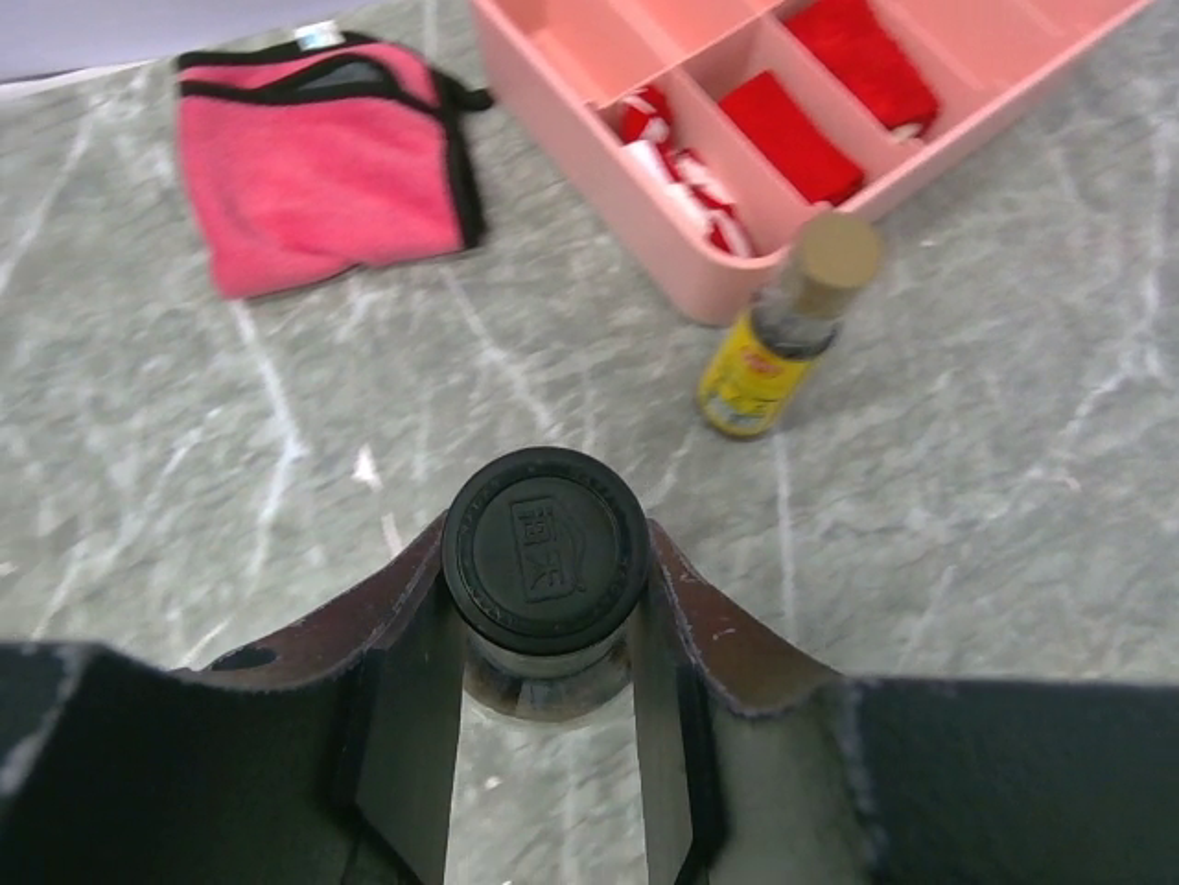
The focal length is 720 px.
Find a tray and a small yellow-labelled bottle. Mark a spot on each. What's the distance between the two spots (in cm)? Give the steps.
Tray: pixel (977, 78), depth ≈ 39.9 cm
Small yellow-labelled bottle: pixel (787, 327), depth ≈ 26.4 cm
Gap in the image plane ≈ 21.7 cm
Depth gap = 39.9 - 26.4 = 13.5 cm
Straight-line distance = sqrt(gap in the image plane^2 + depth gap^2) = sqrt(21.7^2 + 13.5^2) = 25.6 cm
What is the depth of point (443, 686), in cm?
10.5
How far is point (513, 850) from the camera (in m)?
0.319
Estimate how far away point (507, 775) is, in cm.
32.8
